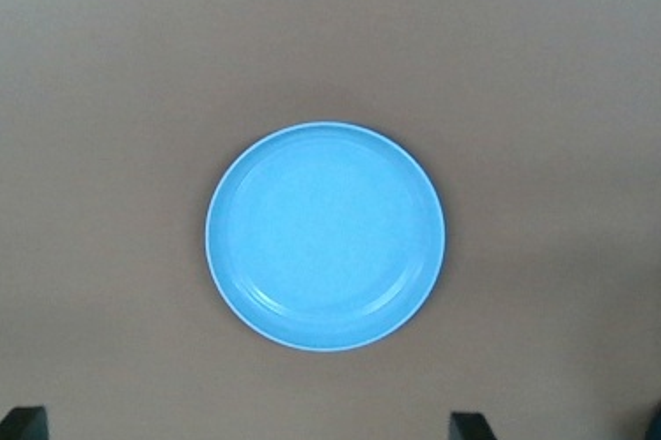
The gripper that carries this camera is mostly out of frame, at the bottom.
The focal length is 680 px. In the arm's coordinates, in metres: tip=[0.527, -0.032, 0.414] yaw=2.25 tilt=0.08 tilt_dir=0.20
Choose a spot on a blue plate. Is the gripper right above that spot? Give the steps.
Blue plate: at (326, 236)
Going straight down, the gripper lands at: (300, 160)
Offset right in the picture ≈ 0.021 m
Offset up in the picture ≈ -0.066 m
Picture right, in the arm's axes = (cos(yaw), sin(yaw)) = (cos(2.25), sin(2.25)) = (-0.628, 0.778)
Picture up, in the arm's axes = (-sin(yaw), cos(yaw)) = (-0.778, -0.628)
Move = offset right · picture right + offset up · picture up = 0.021 · (-0.628, 0.778) + (-0.066) · (-0.778, -0.628) = (0.038, 0.058) m
New position = tip + move = (0.527, -0.032) + (0.038, 0.058) = (0.565, 0.026) m
Length of the move = √(0.038² + 0.058²) = 0.069 m
Lined up (within 0.02 m)? 0.069 ≥ 0.02, so no
